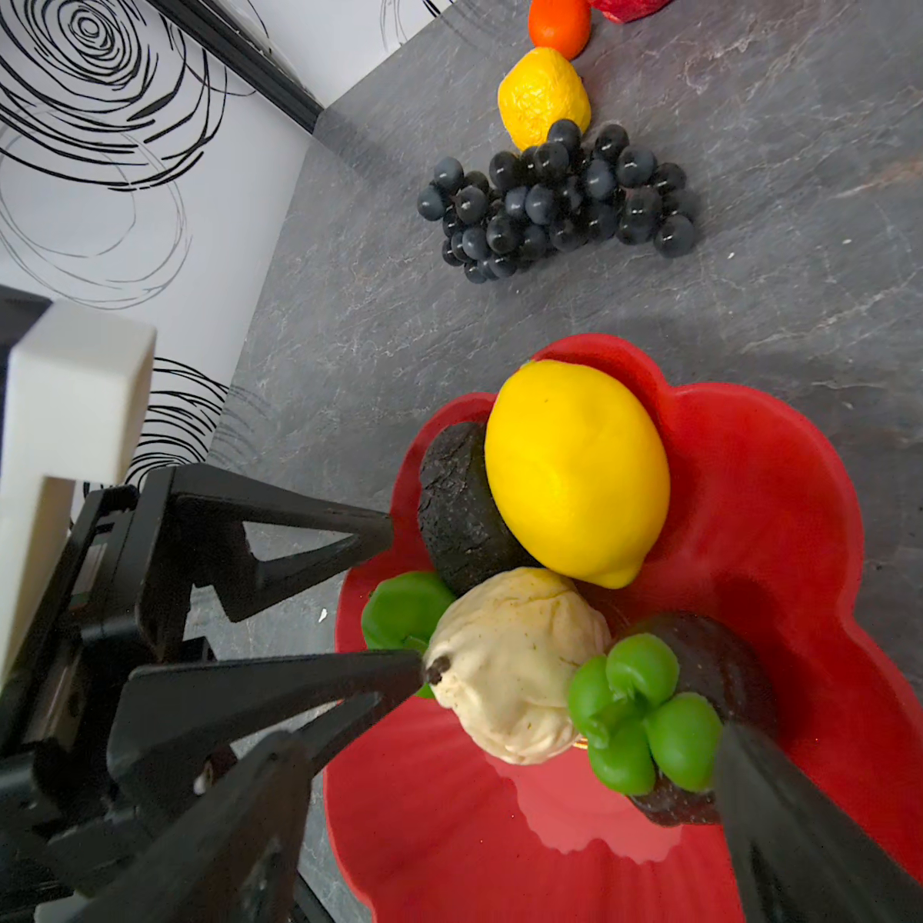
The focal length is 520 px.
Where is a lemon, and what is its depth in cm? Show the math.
Pixel: (574, 450)
Edge pixels: (544, 566), (608, 375)
Size in pixels = sqrt((608 - 544)^2 + (566 - 375)^2) = 201 px
True size ≈ 7.2 cm
Distance from the camera = focal length * true size / size in pixels = 520 * 7.2 / 201 = 18.6 cm
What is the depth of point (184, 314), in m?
0.69
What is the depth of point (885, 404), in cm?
18.5
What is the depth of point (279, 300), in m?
0.63
